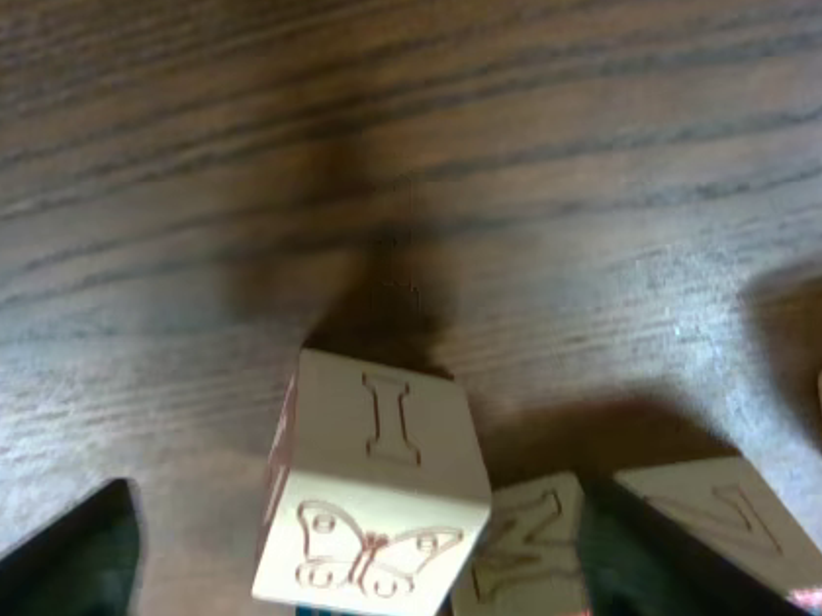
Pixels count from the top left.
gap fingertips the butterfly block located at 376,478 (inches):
0.3
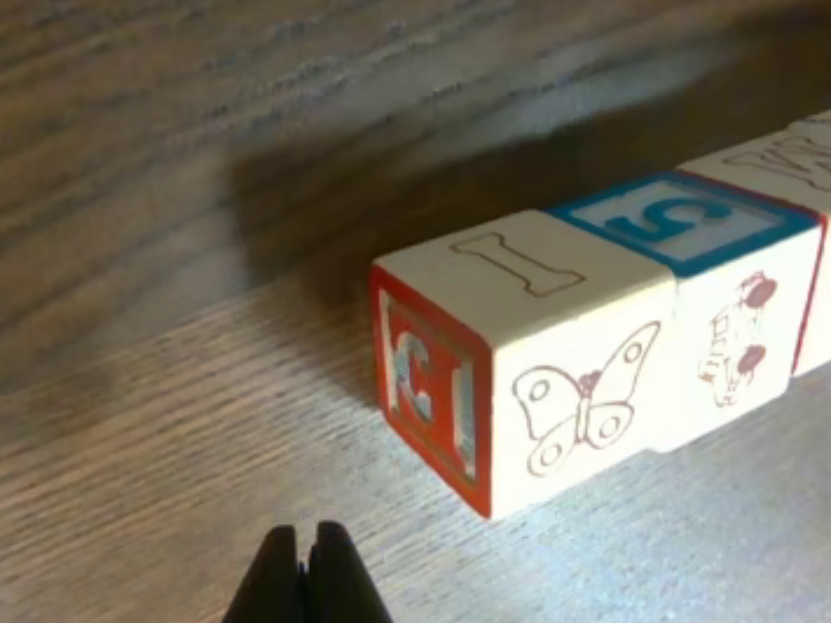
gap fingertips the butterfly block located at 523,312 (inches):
1.6
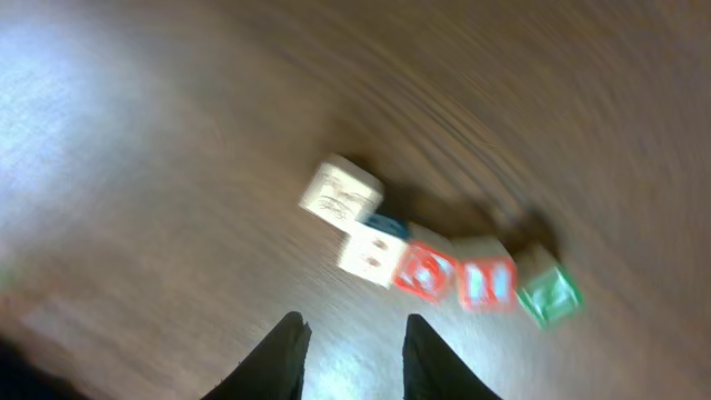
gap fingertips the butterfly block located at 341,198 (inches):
4.2
